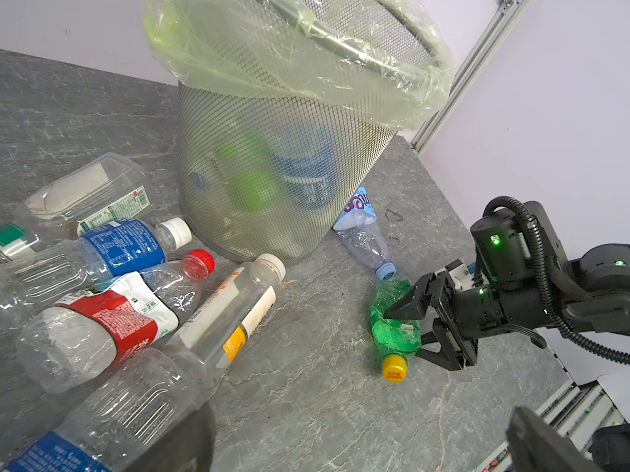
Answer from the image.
Lateral offset direction of the crushed green bottle near x=392, y=327 relative to the TCP: left or right? Right
From the wrist cam's point of view, where is the bin near x=267, y=178 relative to the gripper's aim, horizontally and vertically? 8.3 centimeters to the left, then 1.7 centimeters up
how far forward must the claw go to be level with the bin near x=267, y=178 ~24.4 centimeters
Along the approach direction, how far must the gripper still advance to reach the crushed green bottle near x=392, y=327? ~26.2 centimeters
